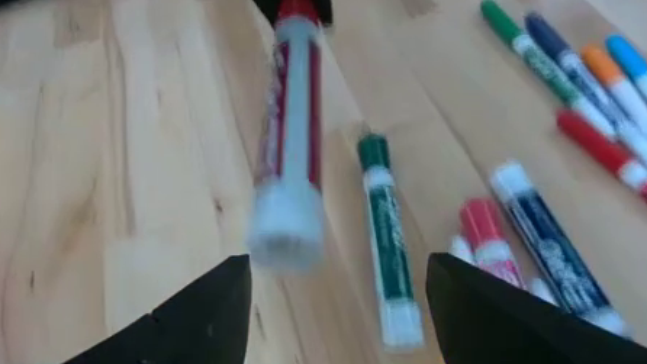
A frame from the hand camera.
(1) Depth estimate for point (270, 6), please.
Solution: Roughly 17.5 centimetres.
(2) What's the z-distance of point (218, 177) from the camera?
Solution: It's roughly 29.1 centimetres from the lens.
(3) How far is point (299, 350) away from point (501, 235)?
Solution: About 11.0 centimetres apart.
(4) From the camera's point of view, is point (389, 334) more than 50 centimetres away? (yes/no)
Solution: No.
